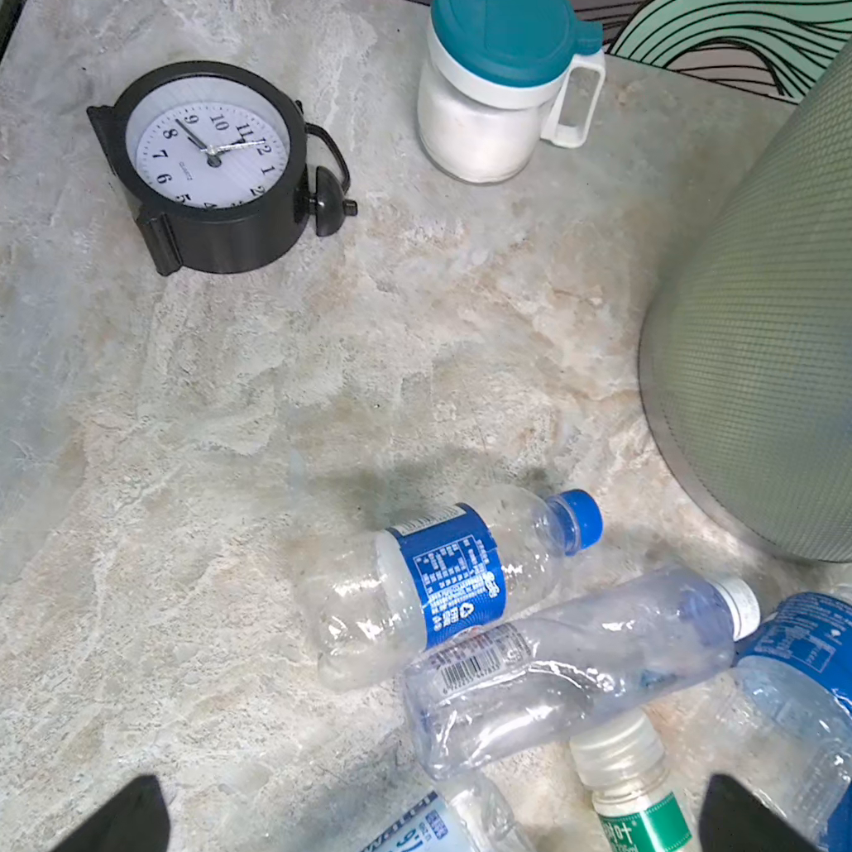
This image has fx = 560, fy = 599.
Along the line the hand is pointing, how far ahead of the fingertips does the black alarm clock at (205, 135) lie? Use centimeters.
30.6 cm
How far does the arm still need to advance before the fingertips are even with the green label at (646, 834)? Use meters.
0.090 m
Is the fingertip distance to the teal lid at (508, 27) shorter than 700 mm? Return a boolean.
true
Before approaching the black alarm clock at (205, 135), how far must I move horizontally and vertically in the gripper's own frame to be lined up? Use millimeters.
left 126 mm; up 108 mm
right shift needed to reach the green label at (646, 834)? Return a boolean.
true
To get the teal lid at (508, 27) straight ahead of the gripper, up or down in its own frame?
up
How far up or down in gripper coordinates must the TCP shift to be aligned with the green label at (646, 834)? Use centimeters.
down 15.3 cm
